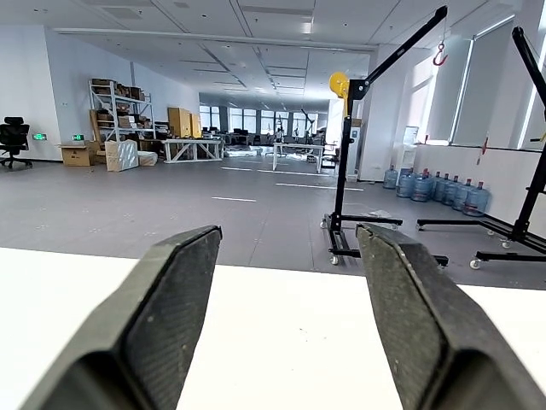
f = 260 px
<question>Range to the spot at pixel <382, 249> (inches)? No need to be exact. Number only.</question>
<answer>3</answer>
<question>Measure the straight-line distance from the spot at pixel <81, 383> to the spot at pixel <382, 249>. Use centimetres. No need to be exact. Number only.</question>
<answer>8</answer>
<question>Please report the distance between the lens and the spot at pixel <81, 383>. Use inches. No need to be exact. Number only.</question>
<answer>2</answer>
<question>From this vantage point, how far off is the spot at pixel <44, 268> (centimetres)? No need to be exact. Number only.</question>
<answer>37</answer>
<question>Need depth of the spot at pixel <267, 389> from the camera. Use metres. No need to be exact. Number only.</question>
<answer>0.22</answer>
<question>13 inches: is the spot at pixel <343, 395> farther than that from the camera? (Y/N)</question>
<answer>N</answer>
